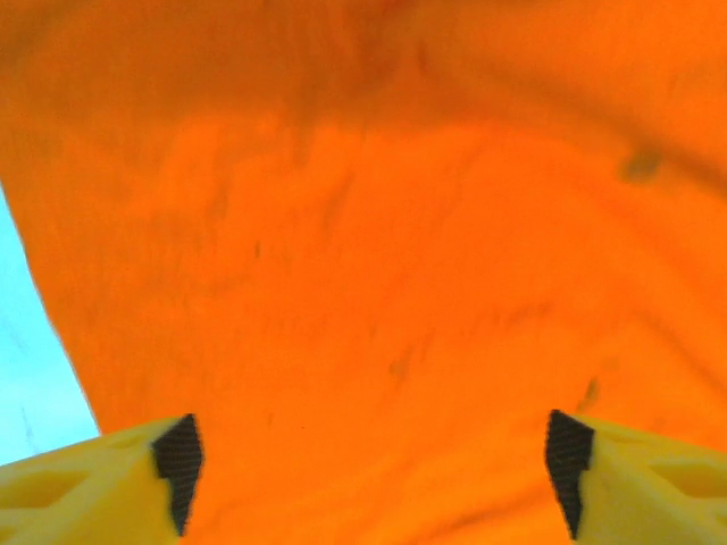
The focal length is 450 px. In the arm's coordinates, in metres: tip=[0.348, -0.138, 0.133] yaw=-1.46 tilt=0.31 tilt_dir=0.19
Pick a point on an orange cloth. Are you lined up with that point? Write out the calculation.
Orange cloth: at (367, 233)
Going straight down, the gripper lands at: (376, 312)
Error right in the picture ~ -0.004 m
Error up in the picture ~ 0.037 m
Picture right, in the arm's axes = (cos(yaw), sin(yaw)) = (cos(-1.46), sin(-1.46)) = (0.111, -0.994)
Picture up, in the arm's axes = (-sin(yaw), cos(yaw)) = (0.994, 0.111)
Move = error right * picture right + error up * picture up = -0.004 * (0.111, -0.994) + 0.037 * (0.994, 0.111) = (0.036, 0.008) m
New position = tip + move = (0.348, -0.138) + (0.036, 0.008) = (0.384, -0.130) m
Distance to move = sqrt(0.036**2 + 0.008**2) = 0.037 m
Lined up (within 0.02 m)? 0.037 >= 0.02, so no
